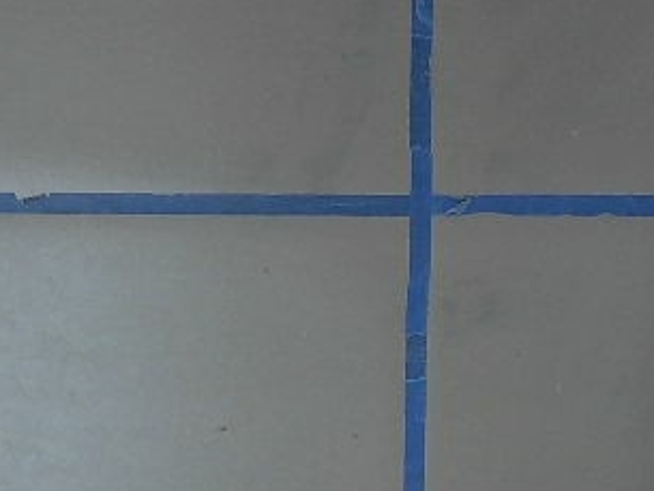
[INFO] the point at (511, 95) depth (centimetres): 46.2
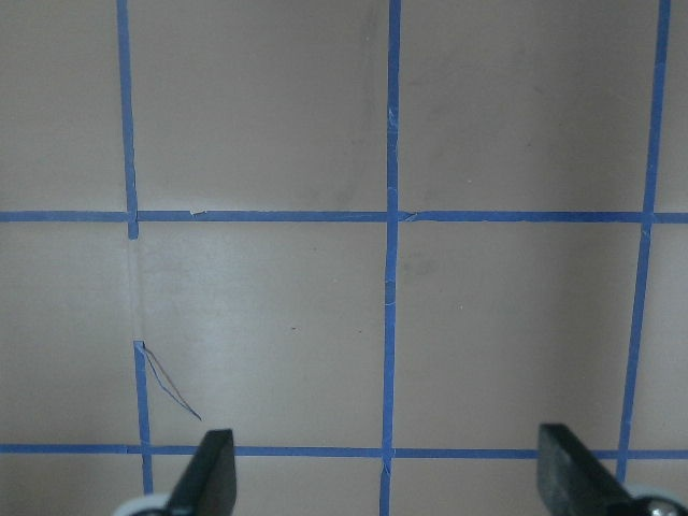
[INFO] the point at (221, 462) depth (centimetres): 13.0
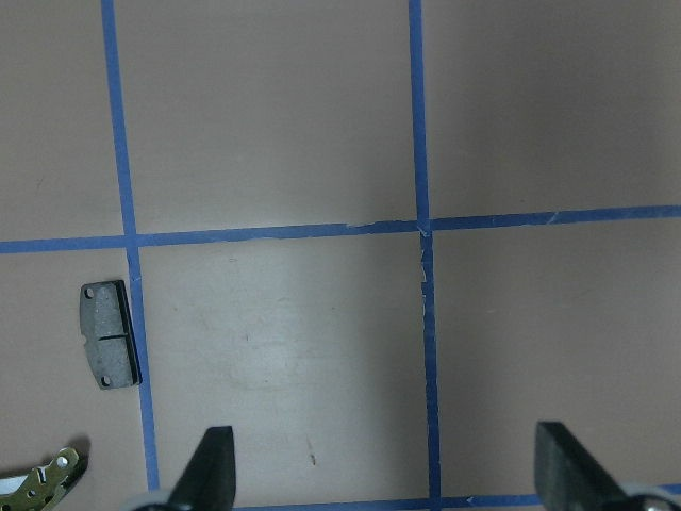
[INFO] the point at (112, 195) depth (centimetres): 40.1
